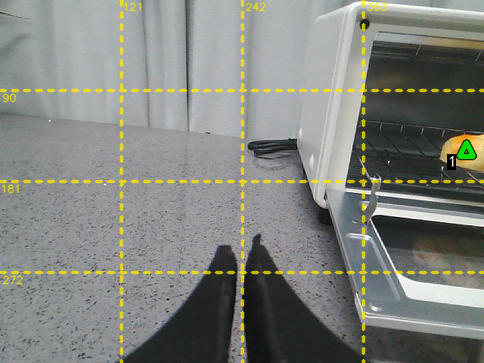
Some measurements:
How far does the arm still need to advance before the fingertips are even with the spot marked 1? around 8.0 in
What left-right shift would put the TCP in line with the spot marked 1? right by 7.6 in
